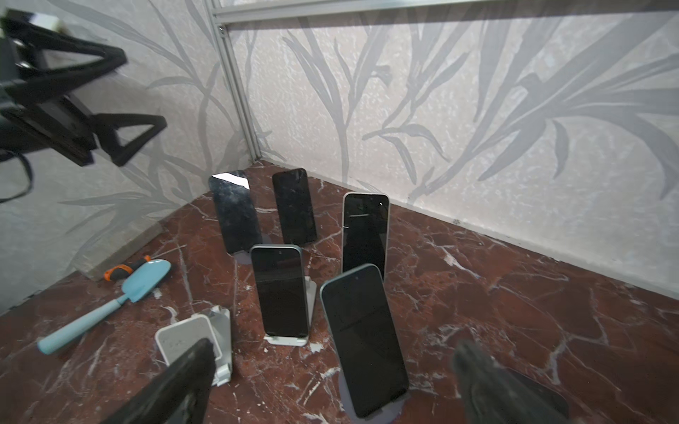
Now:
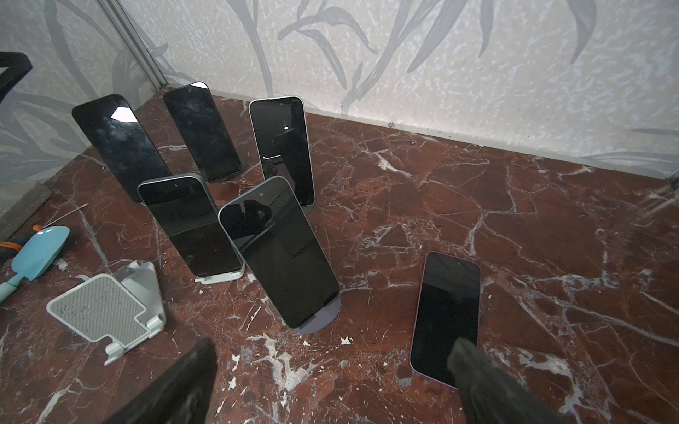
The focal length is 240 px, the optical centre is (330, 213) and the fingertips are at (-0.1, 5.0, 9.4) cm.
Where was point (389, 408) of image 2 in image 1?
out of view
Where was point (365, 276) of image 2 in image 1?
[430, 377]
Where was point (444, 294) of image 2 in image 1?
out of view
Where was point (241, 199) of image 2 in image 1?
[340, 279]
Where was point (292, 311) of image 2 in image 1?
[361, 398]
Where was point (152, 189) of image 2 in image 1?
[262, 252]
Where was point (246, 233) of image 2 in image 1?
[339, 310]
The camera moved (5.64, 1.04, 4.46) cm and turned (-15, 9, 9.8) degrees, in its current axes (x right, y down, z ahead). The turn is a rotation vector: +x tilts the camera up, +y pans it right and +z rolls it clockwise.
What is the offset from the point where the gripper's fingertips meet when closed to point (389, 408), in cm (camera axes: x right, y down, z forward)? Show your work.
Match in image 1: out of view, so can't triangulate
Estimated depth ≈ 26.1 cm
Right of the camera ≈ 6.5 cm
Down from the camera ≈ 19.9 cm
From the fingertips = (right, down, depth) - fingertips = (6.5, 19.9, 26.1) - (-0.1, 5.0, 9.4) = (6.6, 14.9, 16.7) cm
Between the fingers? no
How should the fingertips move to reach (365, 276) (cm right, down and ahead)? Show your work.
Match in image 1: (430, 377)
Lens distortion: small
Corrected for the turn = (430, 377) rotated by (15, -9, -9.8) degrees = (396, 279)
Shift in x = 396 - 365 = 31 px
Pixels from centre = 396 - 330 = 66 px
Depth = (focal length * move right - pixels from centre * move ahead) / shift = (240 * 5.64 - 66 * 4.46) / 31 = (1353.6 - 294.36) / 31 = 1059.24 / 31 = 34.2 cm
Right of the camera ≈ 5.0 cm
Down from the camera ≈ 8.4 cm
From the fingertips = (right, down, depth) - fingertips = (5.0, 8.4, 34.2) - (-0.1, 5.0, 9.4) = (5.1, 3.4, 24.8) cm
Between the fingers? no
